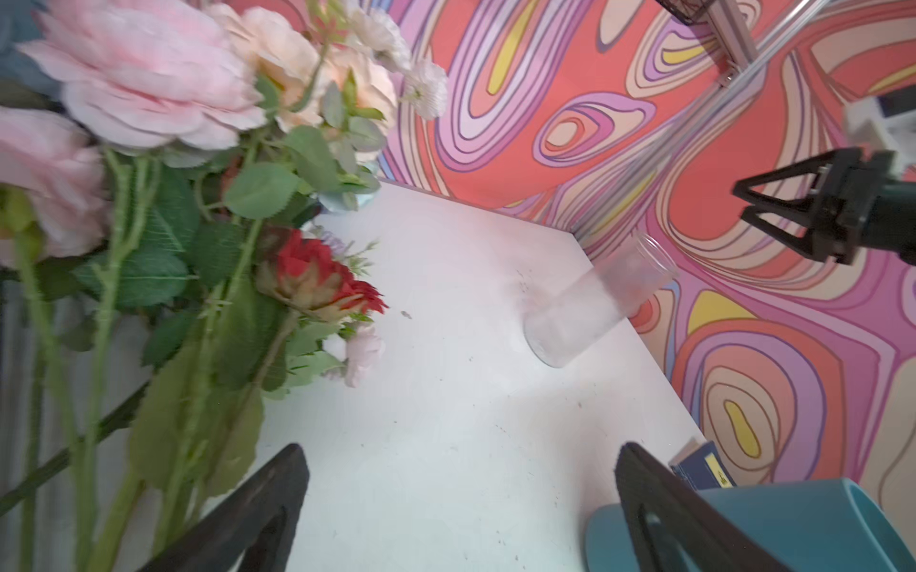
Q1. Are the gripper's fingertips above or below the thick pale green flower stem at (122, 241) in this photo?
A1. Below.

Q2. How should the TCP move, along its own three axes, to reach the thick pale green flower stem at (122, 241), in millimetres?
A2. 165 millimeters left / 34 millimeters up / 89 millimeters forward.

